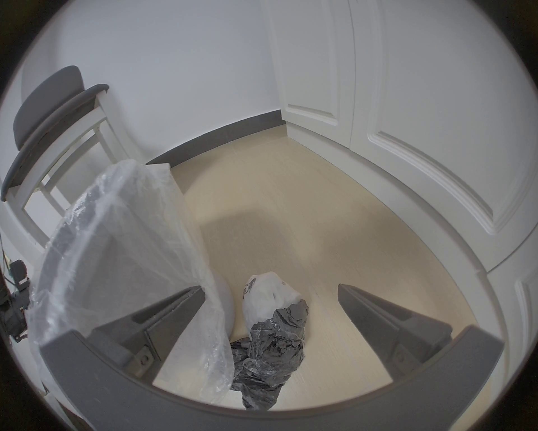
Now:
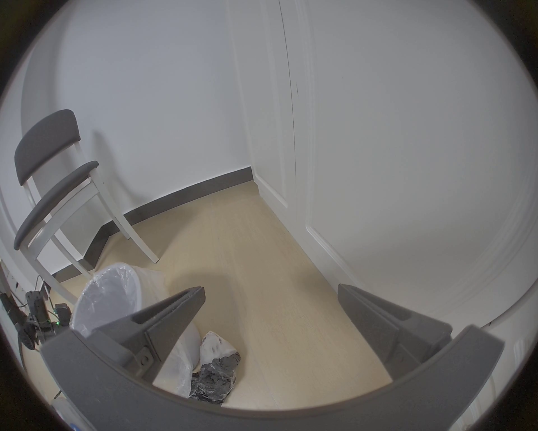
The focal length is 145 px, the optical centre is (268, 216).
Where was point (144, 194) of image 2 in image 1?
[156, 146]
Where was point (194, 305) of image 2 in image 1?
on the gripper
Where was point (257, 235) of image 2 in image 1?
[295, 168]
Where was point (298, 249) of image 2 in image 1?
[347, 178]
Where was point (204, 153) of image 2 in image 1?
[223, 94]
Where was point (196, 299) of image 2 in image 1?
on the gripper
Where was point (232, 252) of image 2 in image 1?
[269, 185]
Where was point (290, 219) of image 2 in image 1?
[341, 139]
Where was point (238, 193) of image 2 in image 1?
[262, 137]
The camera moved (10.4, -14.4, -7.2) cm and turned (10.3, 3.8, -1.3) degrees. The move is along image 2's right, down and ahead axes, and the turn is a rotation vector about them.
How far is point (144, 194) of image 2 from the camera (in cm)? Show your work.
Same point in image 1: (156, 146)
Lens distortion: too large to triangulate
Depth ≈ 68.6 cm
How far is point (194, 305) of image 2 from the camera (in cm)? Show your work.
Same point in image 1: it moves with the camera, so can't triangulate
Depth ≈ 7.4 cm
